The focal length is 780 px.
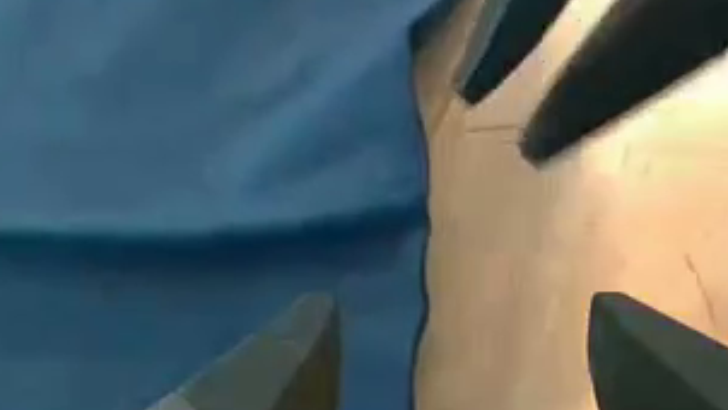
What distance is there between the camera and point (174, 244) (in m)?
0.171

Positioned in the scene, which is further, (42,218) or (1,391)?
(42,218)

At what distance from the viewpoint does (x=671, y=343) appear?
86 millimetres

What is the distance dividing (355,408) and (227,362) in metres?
0.064

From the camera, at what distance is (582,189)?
0.531 feet

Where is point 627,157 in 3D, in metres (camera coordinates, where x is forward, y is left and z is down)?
(0.165, -0.057, -0.010)

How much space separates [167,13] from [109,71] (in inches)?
1.00

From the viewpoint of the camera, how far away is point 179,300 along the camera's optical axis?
16.2cm

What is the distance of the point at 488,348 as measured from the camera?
14.4cm

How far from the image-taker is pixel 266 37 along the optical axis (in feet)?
0.694

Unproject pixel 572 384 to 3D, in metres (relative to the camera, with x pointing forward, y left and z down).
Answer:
(0.137, -0.037, 0.032)

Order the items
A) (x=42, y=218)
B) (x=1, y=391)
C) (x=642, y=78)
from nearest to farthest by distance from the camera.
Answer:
(x=642, y=78) → (x=1, y=391) → (x=42, y=218)

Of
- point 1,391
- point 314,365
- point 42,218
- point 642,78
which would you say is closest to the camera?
point 314,365

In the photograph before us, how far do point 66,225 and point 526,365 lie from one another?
107 mm

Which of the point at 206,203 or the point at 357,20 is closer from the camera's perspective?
the point at 206,203

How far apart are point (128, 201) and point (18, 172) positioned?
3.3 cm

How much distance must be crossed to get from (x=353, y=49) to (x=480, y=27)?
75 mm

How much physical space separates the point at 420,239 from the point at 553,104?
0.042 m

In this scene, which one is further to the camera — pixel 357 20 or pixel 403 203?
pixel 357 20

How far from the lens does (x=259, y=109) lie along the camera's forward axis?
0.636 feet

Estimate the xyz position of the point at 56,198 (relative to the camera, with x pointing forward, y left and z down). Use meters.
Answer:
(0.185, 0.072, -0.001)

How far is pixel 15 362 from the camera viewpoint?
15.8 cm

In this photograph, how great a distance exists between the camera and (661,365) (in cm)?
8.3
